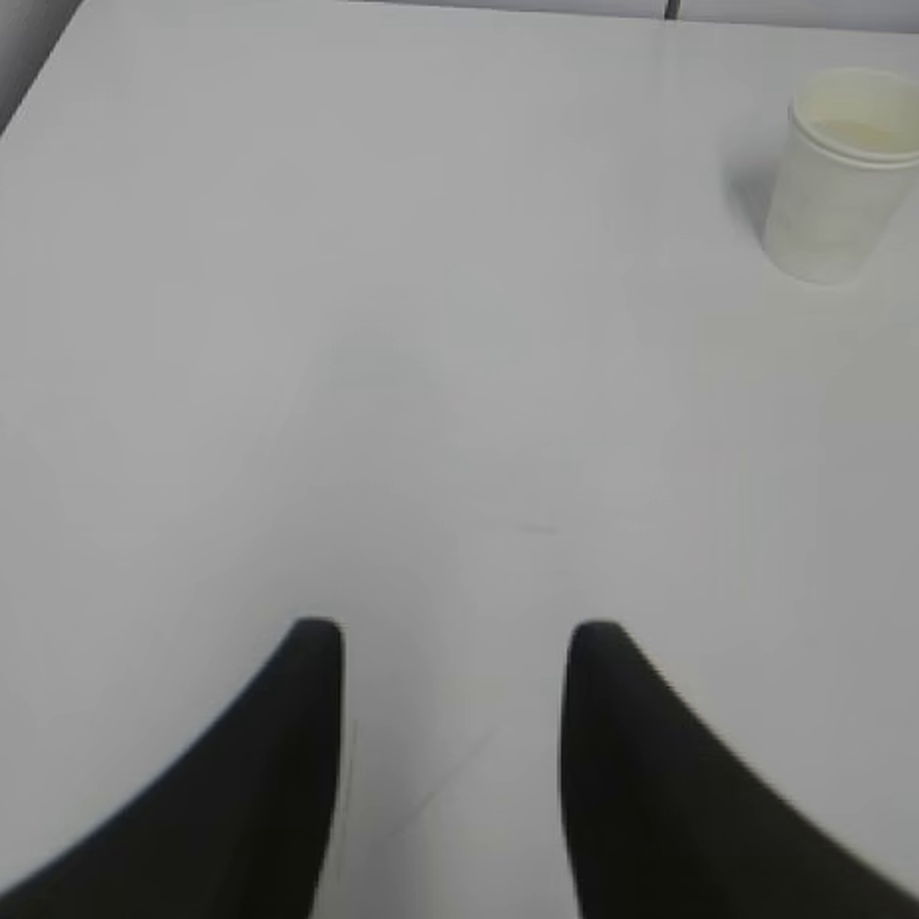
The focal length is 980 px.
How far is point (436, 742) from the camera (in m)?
0.353
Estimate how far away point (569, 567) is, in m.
0.397
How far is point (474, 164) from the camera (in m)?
0.568
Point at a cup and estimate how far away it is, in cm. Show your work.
Location: (866, 128)
Opposite edges: (788, 137), (896, 206)
Size in the image = sqrt((896 - 788)^2 + (206 - 137)^2) = 128 px
Actual size: about 6.0 cm
Distance = focal length * actual size / size in the image = 980 * 6.0 / 128 = 45.9 cm
